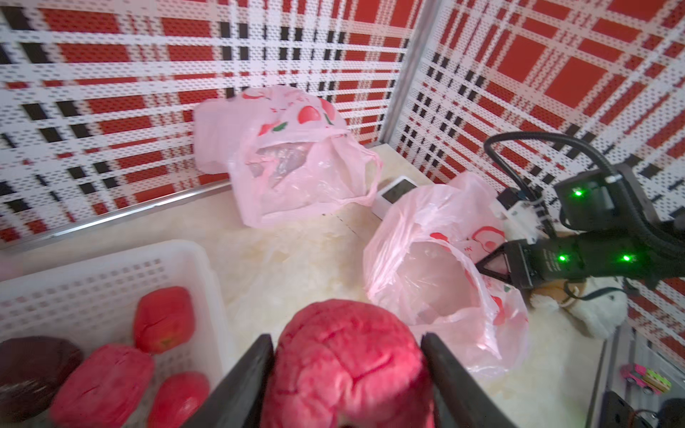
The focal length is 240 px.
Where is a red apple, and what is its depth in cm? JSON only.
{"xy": [345, 375], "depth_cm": 6.8}
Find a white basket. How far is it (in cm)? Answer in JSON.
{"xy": [93, 280], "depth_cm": 27.3}
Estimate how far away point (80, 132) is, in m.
0.358
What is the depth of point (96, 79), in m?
0.335
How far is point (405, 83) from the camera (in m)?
0.743
